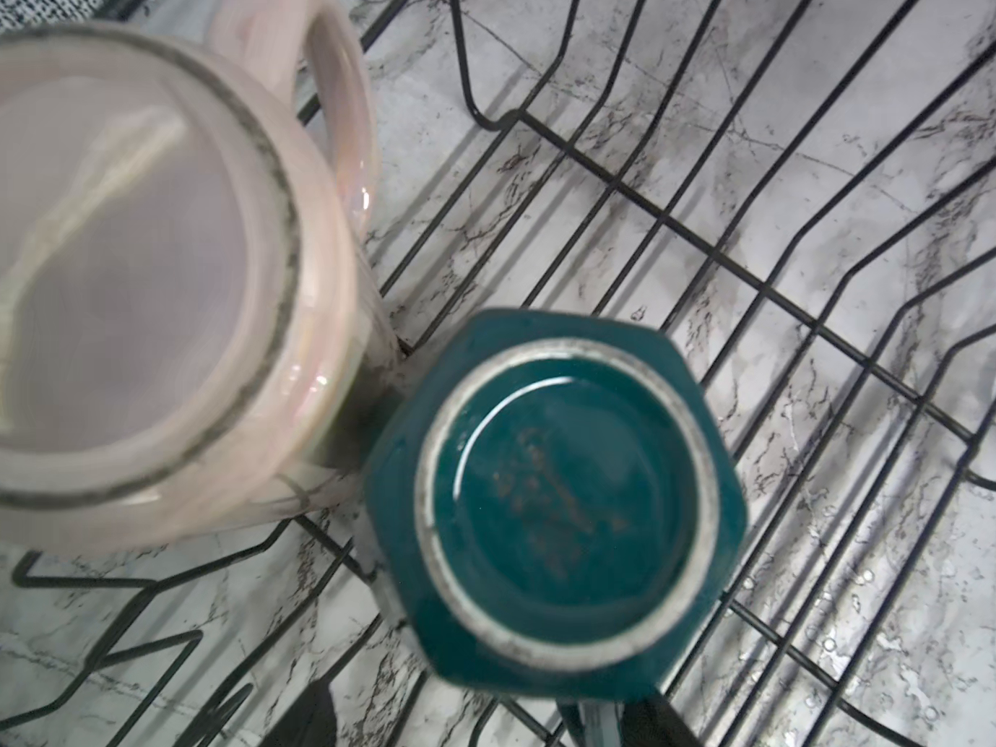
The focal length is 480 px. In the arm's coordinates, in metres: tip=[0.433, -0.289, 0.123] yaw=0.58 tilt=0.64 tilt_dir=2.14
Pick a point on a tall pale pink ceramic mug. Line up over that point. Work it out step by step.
Tall pale pink ceramic mug: at (73, 266)
Going straight down, the gripper lands at: (464, 608)
Error right in the picture: about -0.059 m
Error up in the picture: about 0.069 m
Picture right, in the arm's axes = (cos(yaw), sin(yaw)) = (cos(0.58), sin(0.58)) = (0.836, 0.548)
Picture up, in the arm's axes = (-sin(yaw), cos(yaw)) = (-0.548, 0.836)
Move = error right * picture right + error up * picture up = -0.059 * (0.836, 0.548) + 0.069 * (-0.548, 0.836) = (-0.087, 0.025) m
Target = tip + move = (0.433, -0.289) + (-0.087, 0.025) = (0.346, -0.264) m
Length of the move = sqrt((-0.087)^2 + 0.025^2) = 0.091 m
Lined up to begin with (within 0.02 m)? 0.091 >= 0.02, so no
